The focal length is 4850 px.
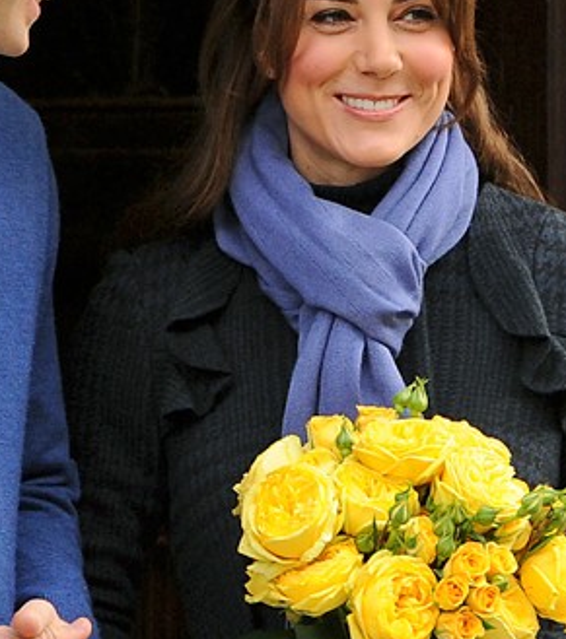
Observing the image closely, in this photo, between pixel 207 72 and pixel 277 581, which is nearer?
pixel 277 581

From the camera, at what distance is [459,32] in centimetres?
550

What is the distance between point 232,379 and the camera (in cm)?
545

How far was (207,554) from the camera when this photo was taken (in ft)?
17.6

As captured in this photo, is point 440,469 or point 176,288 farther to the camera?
point 176,288

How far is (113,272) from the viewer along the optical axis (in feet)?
18.6

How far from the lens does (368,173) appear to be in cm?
558

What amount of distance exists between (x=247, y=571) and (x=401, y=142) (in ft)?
1.96

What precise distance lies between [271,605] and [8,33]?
0.63 m

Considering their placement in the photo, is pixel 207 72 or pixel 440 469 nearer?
pixel 440 469

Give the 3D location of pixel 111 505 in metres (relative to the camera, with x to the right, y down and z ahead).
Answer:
(-0.19, 0.21, 5.47)

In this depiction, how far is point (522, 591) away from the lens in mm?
4753

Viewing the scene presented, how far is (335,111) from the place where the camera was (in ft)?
17.8

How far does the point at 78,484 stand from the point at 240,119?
601 mm

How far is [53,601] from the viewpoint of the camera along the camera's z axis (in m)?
4.96

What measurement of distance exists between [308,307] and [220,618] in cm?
36

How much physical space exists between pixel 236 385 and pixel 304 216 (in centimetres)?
21

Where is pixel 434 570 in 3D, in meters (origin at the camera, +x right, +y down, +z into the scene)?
(0.15, 0.24, 4.70)

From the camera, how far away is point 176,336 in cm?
546

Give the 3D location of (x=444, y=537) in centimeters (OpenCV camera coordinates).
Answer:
(16, 21, 467)

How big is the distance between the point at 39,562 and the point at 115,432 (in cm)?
49
